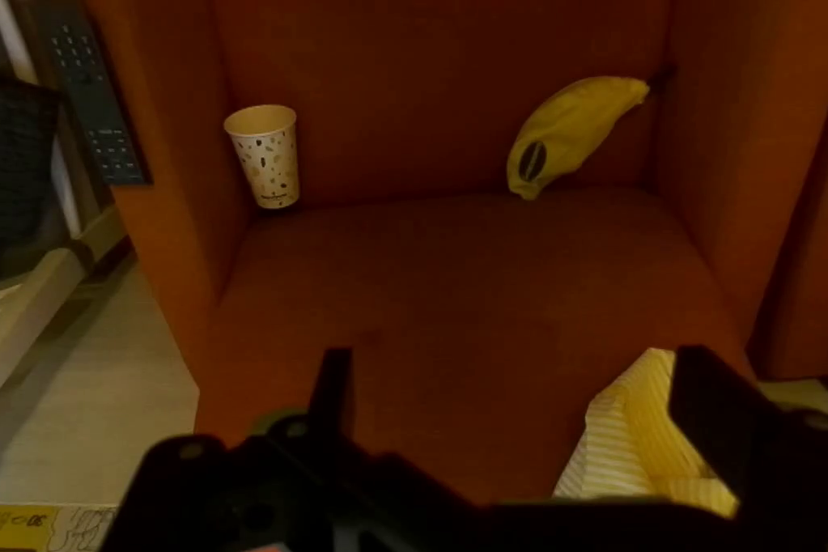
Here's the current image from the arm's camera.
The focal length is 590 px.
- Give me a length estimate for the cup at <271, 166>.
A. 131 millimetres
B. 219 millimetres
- A
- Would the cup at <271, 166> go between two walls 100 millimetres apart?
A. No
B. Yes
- B
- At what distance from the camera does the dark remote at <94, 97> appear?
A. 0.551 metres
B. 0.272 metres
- A
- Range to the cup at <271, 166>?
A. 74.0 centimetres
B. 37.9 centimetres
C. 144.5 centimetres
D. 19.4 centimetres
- A
